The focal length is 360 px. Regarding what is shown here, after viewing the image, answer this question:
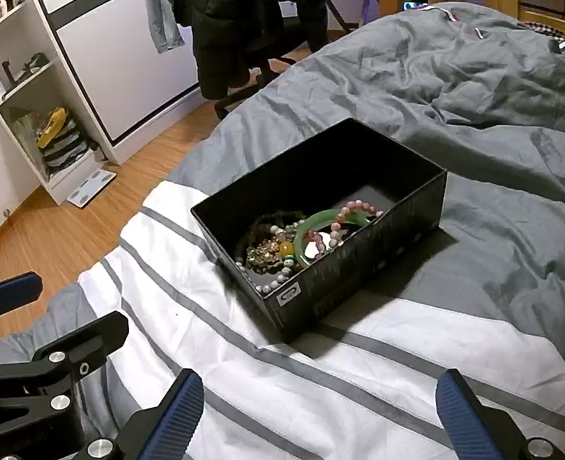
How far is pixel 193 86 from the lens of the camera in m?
2.111

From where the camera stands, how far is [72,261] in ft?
4.544

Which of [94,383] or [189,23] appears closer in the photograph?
[94,383]

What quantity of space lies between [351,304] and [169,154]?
5.515 feet

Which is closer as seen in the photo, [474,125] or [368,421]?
[368,421]

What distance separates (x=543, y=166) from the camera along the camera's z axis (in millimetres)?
274

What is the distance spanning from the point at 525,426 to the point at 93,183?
2078mm

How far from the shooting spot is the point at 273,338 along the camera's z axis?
0.257 m

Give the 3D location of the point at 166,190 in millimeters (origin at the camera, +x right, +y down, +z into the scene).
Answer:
(-149, -53, 444)

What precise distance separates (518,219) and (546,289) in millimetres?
73

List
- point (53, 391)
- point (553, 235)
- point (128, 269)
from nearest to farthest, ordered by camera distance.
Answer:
point (53, 391) → point (553, 235) → point (128, 269)

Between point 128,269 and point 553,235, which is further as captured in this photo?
point 128,269

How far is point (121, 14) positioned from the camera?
5.143 feet

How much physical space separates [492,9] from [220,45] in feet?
3.411

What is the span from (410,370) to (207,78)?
1.443 meters

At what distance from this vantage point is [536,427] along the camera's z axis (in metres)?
0.151

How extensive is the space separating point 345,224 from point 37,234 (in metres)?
1.971

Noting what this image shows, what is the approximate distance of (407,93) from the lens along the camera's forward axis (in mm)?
432

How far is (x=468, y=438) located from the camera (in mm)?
76

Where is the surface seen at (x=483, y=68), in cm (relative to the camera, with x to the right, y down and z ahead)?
(23.2, -20.6, 35.6)

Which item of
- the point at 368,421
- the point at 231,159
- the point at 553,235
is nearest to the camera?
the point at 368,421

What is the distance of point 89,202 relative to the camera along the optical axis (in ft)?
5.558

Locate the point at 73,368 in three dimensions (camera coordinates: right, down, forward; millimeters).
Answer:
(-84, 50, 116)
